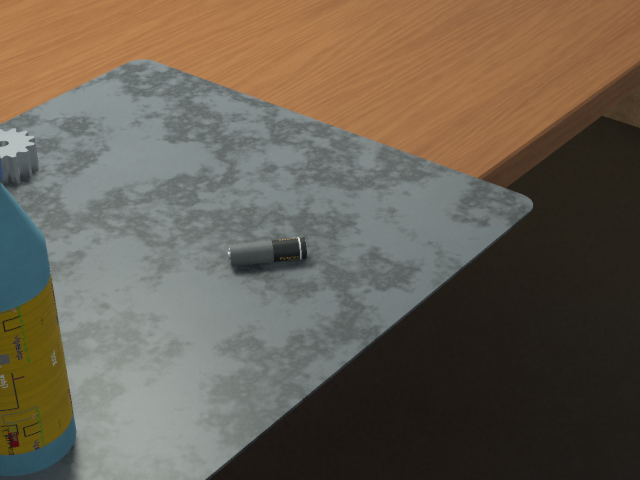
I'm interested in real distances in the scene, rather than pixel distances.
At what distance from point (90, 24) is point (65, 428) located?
57.5cm

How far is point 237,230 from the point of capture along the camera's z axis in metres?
0.864

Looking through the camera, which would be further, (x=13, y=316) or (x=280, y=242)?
(x=280, y=242)

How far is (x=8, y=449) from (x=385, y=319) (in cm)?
24.2

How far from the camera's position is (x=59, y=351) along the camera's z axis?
0.655m

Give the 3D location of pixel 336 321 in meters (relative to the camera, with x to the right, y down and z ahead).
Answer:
(0.010, 0.050, 0.777)

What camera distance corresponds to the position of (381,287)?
0.806 meters

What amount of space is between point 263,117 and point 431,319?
837 mm

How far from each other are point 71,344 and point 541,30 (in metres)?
0.568

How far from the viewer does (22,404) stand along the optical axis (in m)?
0.645

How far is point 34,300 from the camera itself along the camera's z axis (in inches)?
24.47

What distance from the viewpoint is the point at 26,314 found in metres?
0.621

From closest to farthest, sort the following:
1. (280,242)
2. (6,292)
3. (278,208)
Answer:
(6,292) → (280,242) → (278,208)

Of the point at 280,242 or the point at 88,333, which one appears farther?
the point at 280,242

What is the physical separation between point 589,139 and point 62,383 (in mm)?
1679

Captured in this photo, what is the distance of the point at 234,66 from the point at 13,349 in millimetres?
506

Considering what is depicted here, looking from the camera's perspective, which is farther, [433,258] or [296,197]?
[296,197]

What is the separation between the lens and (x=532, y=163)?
980 millimetres

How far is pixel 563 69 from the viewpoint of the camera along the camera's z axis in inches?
42.03

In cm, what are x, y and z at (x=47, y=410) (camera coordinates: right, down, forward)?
(-14.1, 8.8, 65.7)

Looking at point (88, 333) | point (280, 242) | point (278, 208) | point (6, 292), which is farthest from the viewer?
point (278, 208)

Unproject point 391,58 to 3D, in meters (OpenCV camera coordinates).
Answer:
(0.062, -0.156, 1.091)

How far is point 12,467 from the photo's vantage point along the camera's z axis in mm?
665
